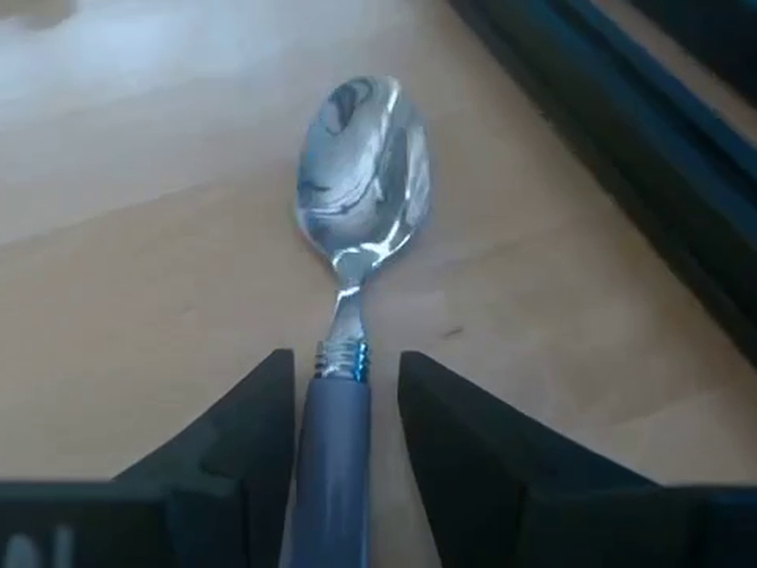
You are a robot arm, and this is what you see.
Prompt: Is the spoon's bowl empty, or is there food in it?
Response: The spoon's bowl is empty and shiny.

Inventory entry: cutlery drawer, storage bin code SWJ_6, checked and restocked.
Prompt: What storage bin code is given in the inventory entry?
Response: SWJ_6

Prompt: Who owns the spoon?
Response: Can't tell from the photo.

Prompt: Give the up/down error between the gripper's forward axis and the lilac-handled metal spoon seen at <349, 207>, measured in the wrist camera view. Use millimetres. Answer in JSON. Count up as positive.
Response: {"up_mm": 31}

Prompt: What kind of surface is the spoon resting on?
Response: It is resting on a light-coloured, wood-look surface.

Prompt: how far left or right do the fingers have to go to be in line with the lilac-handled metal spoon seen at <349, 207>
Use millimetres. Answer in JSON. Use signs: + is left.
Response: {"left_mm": 1}

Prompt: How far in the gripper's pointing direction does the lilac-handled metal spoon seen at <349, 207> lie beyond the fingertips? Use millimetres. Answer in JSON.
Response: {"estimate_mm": 20}

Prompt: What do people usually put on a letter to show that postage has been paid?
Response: A postage stamp

